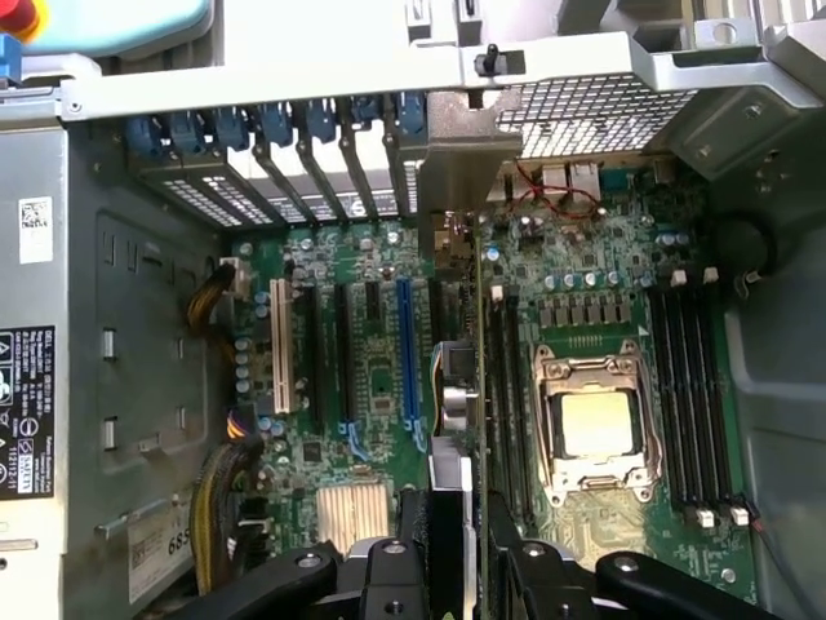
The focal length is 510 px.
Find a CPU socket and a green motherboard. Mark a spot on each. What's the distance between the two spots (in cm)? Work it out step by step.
CPU socket: at (598, 439), depth ≈ 31.8 cm
Green motherboard: at (572, 280), depth ≈ 32.8 cm
Gap across the image ≈ 10.1 cm
Depth gap = 32.8 − 31.8 = 1.0 cm
Total distance = √(gap across the image² + depth gap²) = √(10.1² + 1.0²) = 10.1 cm
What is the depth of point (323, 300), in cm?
34.1
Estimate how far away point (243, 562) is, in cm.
30.3
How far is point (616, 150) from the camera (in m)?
0.305
